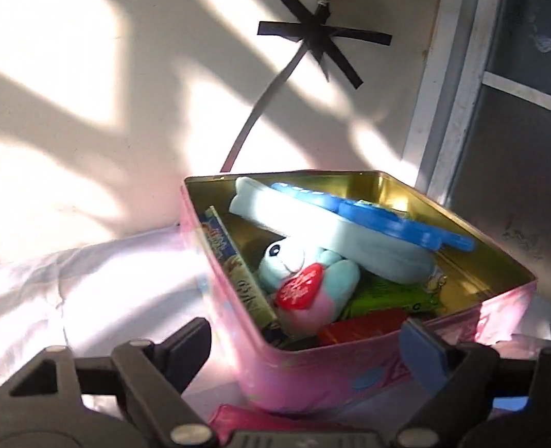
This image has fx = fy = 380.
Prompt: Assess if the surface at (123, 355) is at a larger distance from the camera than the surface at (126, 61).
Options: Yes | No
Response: No

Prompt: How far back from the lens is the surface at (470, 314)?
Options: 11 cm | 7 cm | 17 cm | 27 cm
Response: 27 cm

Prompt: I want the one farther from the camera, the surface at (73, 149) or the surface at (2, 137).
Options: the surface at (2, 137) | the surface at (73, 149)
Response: the surface at (73, 149)

